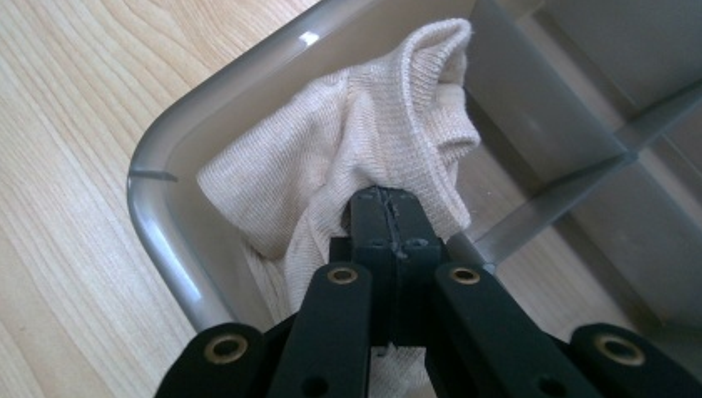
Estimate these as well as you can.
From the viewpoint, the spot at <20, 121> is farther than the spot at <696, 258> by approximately 54 millimetres.
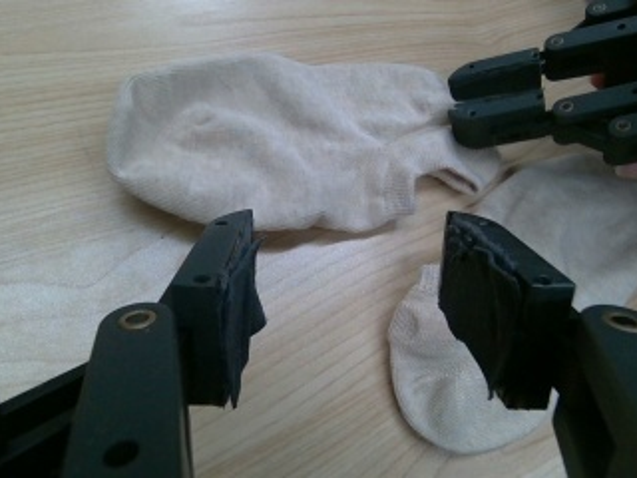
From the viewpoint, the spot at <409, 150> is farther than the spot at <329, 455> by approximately 44 millimetres.
